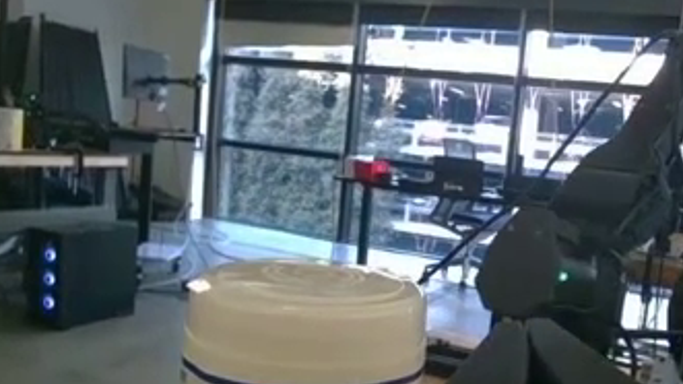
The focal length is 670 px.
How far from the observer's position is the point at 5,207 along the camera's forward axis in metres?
3.999

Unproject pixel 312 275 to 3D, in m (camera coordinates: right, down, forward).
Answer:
(-0.011, 0.036, 0.297)

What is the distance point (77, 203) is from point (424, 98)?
2.388 m

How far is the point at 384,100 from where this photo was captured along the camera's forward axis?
5.125m

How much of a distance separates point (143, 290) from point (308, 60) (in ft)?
7.167

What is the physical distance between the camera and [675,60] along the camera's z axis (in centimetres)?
55.3

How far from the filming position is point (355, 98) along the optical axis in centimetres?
523.8

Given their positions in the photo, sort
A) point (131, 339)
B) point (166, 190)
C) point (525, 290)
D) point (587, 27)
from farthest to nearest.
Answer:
point (166, 190) → point (587, 27) → point (131, 339) → point (525, 290)

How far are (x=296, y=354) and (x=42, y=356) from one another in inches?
127.93

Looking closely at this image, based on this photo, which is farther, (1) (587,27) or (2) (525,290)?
(1) (587,27)

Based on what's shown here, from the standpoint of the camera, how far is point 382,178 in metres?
4.615

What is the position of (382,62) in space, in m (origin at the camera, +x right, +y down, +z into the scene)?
(0.329, -0.973, 5.149)

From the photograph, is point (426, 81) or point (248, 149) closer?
point (426, 81)

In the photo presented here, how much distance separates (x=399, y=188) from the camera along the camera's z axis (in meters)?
4.576

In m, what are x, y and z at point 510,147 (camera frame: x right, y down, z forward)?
(1.206, -0.320, 4.664)

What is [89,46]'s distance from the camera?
4.379 m

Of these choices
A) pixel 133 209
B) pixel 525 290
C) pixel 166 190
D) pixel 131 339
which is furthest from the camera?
pixel 166 190

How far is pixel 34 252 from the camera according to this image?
12.106ft

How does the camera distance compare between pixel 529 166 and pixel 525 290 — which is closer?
pixel 525 290

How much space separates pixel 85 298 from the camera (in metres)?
3.701

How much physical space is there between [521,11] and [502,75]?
0.467m

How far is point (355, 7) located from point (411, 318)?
17.131 feet

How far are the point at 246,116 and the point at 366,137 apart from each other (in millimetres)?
1090
